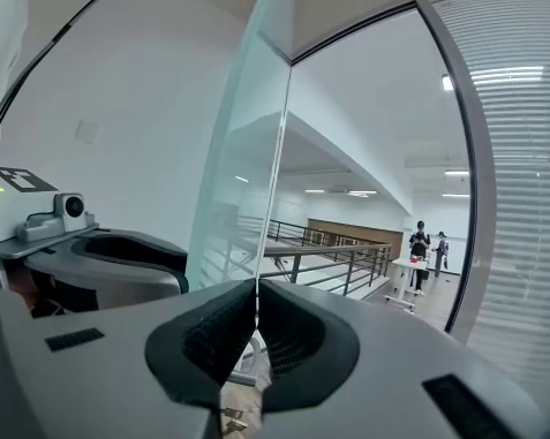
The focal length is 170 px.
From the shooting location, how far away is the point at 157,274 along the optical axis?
0.298ft

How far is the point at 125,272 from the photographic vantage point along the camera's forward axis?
7.9cm

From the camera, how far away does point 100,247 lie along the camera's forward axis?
4.10 inches

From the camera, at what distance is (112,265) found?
0.267 ft

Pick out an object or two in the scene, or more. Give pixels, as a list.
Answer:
- door (248,159)

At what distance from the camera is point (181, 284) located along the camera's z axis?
9.8 cm

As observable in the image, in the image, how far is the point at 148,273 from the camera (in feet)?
0.29
